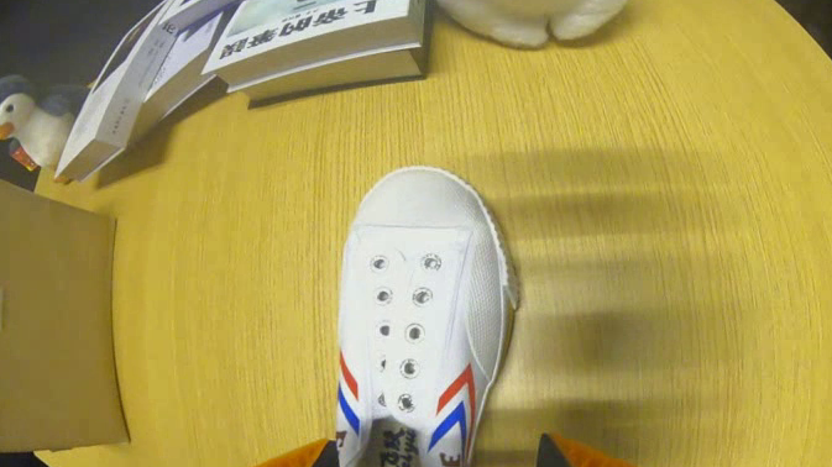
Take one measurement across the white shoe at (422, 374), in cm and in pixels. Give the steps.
True span ≈ 7.4 cm
Edges: (339, 372), (494, 377)
Apparent span = √((494 - 339)² + (377 - 372)²) = 155 px
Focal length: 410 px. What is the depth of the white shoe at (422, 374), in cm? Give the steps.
Depth = focal length · true span / apparent span = 410 · 7.4 / 155 = 19.6 cm
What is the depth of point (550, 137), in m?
0.242
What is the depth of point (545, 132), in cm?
24.3
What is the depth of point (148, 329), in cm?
30.0
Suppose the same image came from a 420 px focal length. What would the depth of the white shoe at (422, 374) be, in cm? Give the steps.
Depth = focal length · true span / apparent span = 420 · 7.4 / 155 = 20.1 cm
